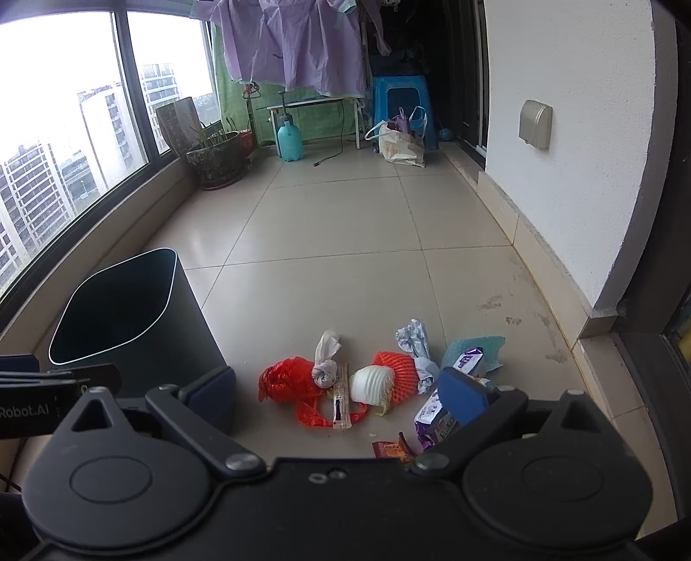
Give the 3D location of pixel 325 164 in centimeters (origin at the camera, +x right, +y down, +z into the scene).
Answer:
(-8.5, -62.1, 143.9)

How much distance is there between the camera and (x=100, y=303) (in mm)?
432

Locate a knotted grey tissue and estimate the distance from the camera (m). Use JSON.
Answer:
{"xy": [326, 363], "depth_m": 0.540}

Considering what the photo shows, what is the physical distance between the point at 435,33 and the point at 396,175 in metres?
0.960

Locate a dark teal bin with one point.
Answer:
[143,328]

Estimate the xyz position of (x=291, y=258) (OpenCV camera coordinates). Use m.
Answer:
(-0.141, -0.103, 0.866)

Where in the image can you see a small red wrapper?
(391, 451)

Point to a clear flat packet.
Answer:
(340,401)

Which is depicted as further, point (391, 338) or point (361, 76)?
point (361, 76)

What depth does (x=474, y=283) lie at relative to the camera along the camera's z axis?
2.307ft

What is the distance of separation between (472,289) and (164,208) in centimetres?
124.5

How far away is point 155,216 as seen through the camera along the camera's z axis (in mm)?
1157

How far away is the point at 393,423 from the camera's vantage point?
0.482 meters

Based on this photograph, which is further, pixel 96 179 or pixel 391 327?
pixel 96 179

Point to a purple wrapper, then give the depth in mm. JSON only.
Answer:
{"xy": [434, 417], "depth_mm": 416}

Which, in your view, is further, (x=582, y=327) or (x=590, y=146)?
(x=582, y=327)

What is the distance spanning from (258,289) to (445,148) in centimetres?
116.5

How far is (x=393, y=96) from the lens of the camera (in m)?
1.342

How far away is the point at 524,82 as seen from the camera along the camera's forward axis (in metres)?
0.565

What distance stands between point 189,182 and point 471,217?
1.289m

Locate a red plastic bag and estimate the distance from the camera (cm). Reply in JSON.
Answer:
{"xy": [287, 382], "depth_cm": 51.5}

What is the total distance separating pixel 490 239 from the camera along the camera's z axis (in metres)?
0.830

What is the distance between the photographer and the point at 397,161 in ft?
4.386
